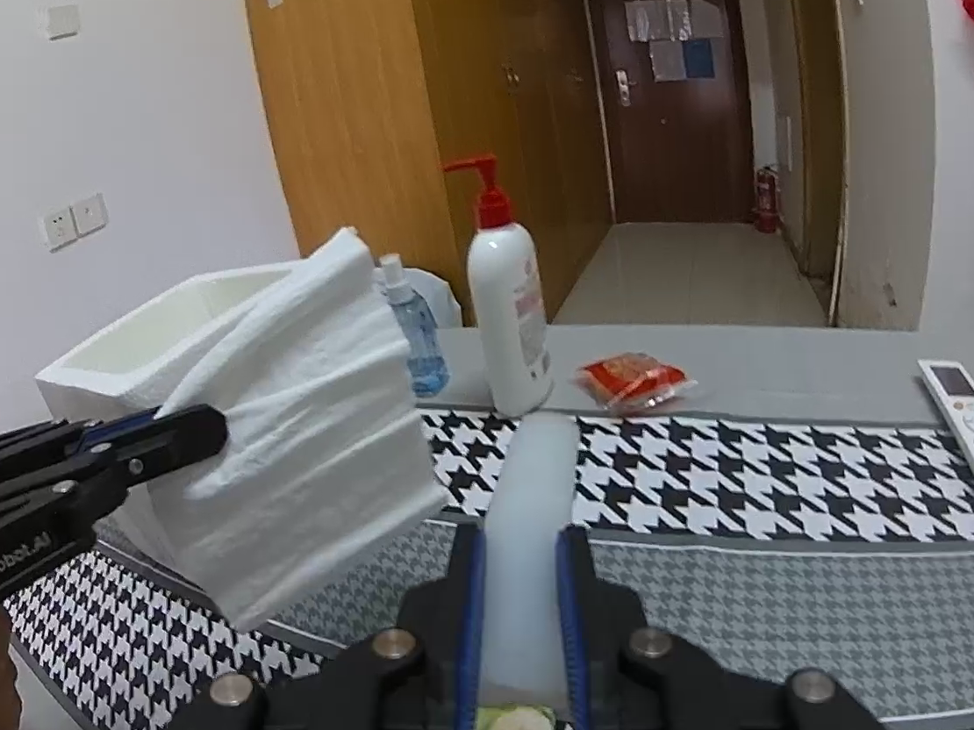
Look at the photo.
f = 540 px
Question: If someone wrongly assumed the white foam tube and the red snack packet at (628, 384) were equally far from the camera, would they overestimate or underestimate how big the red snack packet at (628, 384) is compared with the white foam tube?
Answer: Underestimate.

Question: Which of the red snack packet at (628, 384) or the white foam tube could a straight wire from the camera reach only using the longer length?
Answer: The red snack packet.

